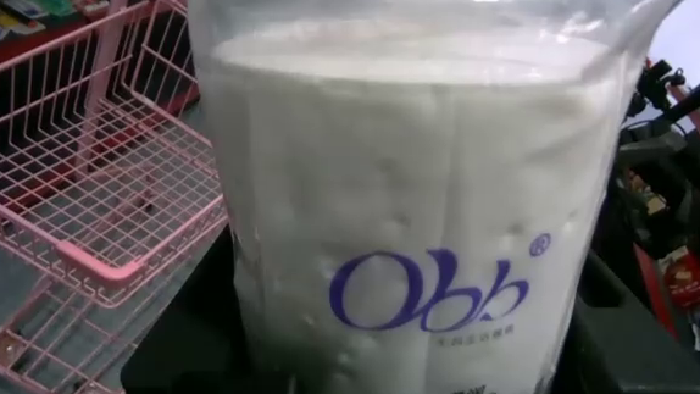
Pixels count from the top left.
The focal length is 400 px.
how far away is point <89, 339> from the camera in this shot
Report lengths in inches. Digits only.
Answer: 37.8
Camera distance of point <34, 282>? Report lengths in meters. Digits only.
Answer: 1.010
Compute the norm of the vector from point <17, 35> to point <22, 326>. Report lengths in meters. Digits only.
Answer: 0.625
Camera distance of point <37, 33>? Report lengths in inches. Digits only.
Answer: 33.9
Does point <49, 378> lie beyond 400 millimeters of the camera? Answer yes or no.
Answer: yes
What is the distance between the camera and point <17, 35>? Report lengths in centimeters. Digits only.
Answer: 83.3
